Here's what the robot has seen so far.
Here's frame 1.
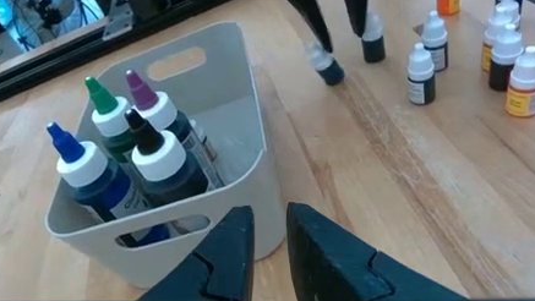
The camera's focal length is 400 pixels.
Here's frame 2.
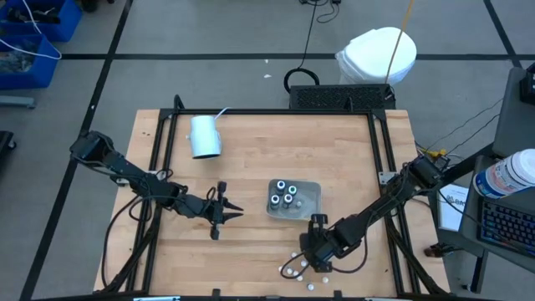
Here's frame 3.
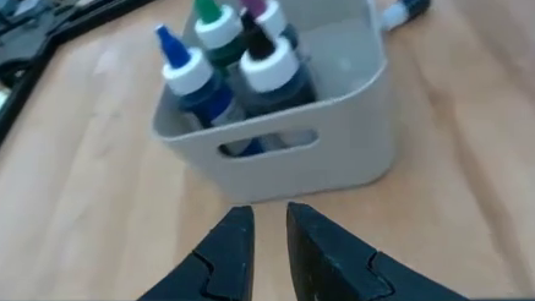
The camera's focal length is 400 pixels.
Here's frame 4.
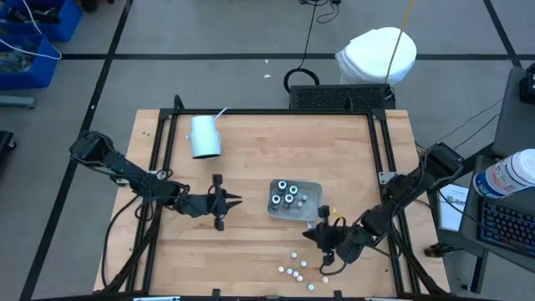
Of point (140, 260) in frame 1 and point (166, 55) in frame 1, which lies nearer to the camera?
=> point (140, 260) in frame 1
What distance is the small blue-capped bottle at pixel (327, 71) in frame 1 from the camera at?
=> roughly 352mm
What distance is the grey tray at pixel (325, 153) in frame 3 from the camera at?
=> roughly 221mm
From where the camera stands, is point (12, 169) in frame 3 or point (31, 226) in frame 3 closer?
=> point (31, 226) in frame 3
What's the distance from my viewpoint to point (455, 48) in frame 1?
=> roughly 352mm
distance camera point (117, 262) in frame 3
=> roughly 286mm
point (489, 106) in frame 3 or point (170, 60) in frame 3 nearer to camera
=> point (170, 60) in frame 3
